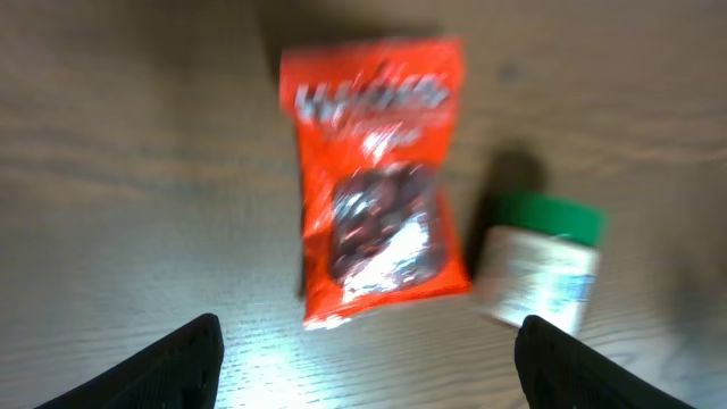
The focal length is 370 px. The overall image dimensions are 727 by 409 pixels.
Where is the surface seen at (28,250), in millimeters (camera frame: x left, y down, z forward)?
(167, 23, 181)

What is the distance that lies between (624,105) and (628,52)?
0.045 meters

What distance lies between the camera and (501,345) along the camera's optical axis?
29.8 cm

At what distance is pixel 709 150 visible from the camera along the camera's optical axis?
0.376 m

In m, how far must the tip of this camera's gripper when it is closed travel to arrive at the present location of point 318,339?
0.158

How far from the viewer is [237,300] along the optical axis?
0.219 meters

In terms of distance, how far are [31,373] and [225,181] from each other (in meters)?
0.136

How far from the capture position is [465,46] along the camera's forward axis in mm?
258

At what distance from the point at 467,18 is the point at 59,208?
0.270 meters

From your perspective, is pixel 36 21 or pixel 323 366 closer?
pixel 36 21

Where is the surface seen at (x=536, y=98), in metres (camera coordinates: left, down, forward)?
(-0.132, -0.083, 0.286)

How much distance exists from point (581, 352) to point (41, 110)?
0.238 meters

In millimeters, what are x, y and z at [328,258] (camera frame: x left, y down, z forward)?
(22, 31, 216)

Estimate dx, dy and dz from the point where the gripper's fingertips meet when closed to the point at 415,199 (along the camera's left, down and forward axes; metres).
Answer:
(-0.030, -0.037, 0.124)

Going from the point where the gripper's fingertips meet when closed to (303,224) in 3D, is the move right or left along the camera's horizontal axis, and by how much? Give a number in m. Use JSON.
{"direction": "left", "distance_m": 0.037}

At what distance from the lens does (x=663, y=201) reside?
35.7 centimetres

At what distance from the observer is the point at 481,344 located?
290 mm

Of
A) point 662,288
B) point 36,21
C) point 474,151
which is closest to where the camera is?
point 36,21

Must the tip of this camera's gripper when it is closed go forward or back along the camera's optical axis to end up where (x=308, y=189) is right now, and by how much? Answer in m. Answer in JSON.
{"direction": "forward", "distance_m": 0.122}

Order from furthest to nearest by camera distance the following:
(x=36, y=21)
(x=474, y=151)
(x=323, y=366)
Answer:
1. (x=474, y=151)
2. (x=323, y=366)
3. (x=36, y=21)

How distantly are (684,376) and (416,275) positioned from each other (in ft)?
1.286

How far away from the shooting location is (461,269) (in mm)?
242

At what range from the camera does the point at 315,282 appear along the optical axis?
21.6 cm

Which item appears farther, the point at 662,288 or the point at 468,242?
the point at 662,288

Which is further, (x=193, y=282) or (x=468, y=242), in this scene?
(x=468, y=242)

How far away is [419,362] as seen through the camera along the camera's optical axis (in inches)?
10.68

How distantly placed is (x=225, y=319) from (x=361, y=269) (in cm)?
8.6
